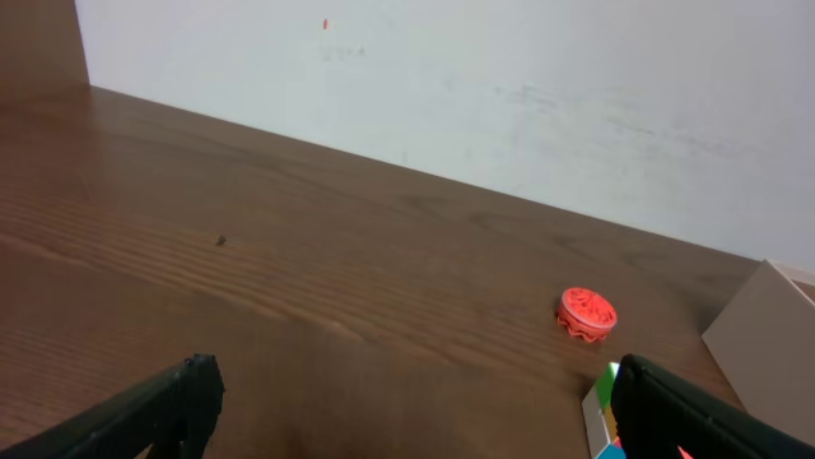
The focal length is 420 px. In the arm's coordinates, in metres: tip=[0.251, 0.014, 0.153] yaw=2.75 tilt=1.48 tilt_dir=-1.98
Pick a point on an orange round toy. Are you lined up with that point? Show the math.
Orange round toy: pixel (587, 314)
Spot straight below the gripper: below the image
Error right in the image ~ 0.198 m
Error up in the image ~ 0.219 m
Image right, in the arm's axes = (cos(yaw), sin(yaw)) = (cos(2.75), sin(2.75)) = (-0.924, 0.382)
Image up, in the arm's axes = (-sin(yaw), cos(yaw)) = (-0.382, -0.924)
Move = error right * image right + error up * image up = 0.198 * (-0.924, 0.382) + 0.219 * (-0.382, -0.924) = (-0.267, -0.127) m
Target = tip + move = (0.251, 0.014) + (-0.267, -0.127) = (-0.016, -0.113) m
Distance to move = sqrt((-0.267)**2 + (-0.127)**2) = 0.296 m
Lined up (within 0.02 m)? 0.296 >= 0.02, so no
